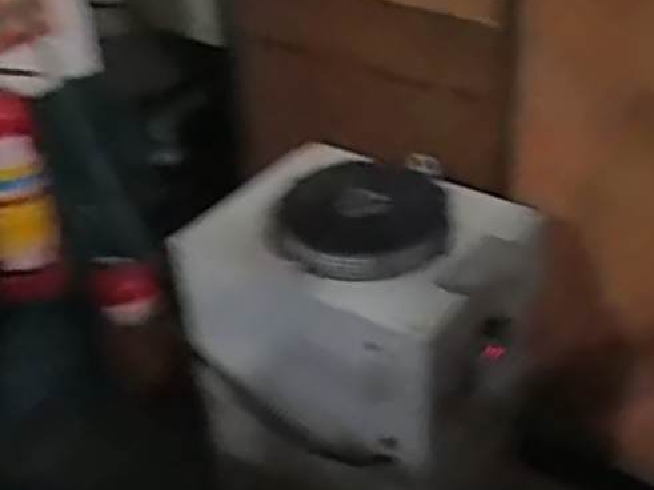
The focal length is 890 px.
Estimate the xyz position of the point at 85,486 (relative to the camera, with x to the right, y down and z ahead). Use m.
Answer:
(-0.505, 0.510, 1.892)

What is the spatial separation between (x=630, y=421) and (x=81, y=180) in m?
1.18

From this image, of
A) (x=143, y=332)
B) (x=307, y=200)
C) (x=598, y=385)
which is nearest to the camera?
(x=307, y=200)

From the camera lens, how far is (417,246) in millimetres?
1382

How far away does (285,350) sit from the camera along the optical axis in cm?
136.1

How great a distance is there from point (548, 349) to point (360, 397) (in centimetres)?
47.2

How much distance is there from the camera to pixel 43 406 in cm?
190.5

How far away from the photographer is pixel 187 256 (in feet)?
4.45

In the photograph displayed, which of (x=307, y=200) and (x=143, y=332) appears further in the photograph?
(x=143, y=332)

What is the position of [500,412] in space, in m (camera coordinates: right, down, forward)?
(0.337, 0.326, 1.694)

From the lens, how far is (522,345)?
5.266 ft

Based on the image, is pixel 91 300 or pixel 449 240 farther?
pixel 91 300

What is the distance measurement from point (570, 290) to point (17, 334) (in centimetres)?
112.4

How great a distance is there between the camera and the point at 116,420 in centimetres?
191.0

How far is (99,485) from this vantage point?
189.5cm

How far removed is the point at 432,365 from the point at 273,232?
0.34 meters

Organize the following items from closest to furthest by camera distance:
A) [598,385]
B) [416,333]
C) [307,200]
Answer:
[416,333], [307,200], [598,385]

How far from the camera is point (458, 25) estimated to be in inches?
60.86

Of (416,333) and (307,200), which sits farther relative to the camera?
(307,200)

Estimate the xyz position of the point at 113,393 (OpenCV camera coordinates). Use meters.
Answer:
(-0.447, 0.315, 1.908)

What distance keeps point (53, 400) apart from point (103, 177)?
53.4 centimetres

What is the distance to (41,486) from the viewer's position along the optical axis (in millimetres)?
1883

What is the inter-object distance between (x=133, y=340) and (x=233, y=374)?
49.2 cm
